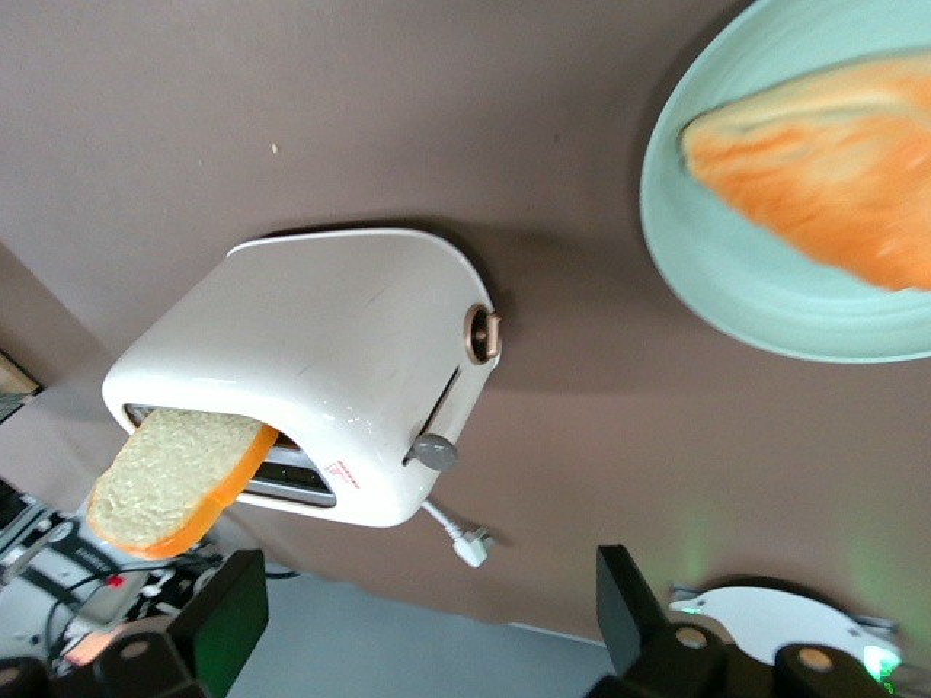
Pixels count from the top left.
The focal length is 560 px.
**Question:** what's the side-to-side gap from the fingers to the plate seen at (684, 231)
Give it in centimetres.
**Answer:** Right by 12cm.

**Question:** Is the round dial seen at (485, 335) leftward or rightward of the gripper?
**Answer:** Right.

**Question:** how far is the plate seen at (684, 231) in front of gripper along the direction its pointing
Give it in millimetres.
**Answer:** 165mm.

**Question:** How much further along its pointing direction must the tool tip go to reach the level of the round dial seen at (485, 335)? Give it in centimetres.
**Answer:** 21cm.

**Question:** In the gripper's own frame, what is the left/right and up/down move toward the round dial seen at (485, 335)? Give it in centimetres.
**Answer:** Right by 2cm, up by 4cm.

